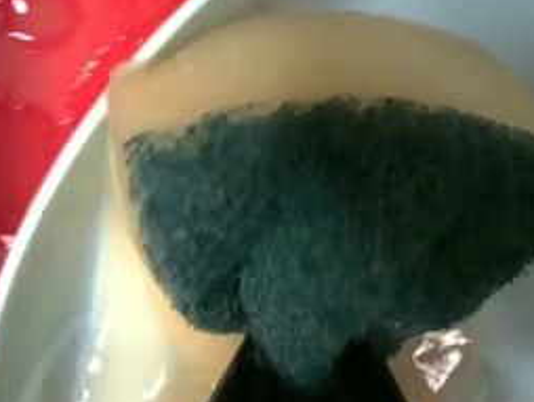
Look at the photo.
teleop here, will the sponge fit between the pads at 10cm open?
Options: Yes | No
Yes
